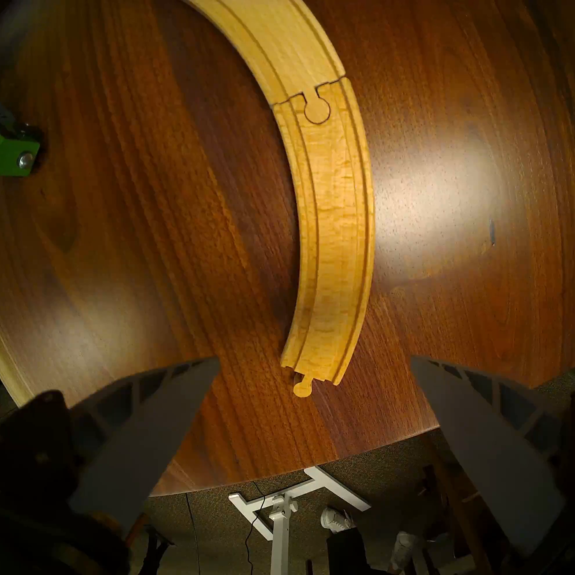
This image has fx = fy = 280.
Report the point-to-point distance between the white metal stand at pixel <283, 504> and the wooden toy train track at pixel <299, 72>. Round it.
About 1.53 metres
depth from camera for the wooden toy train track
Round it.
About 0.12 metres
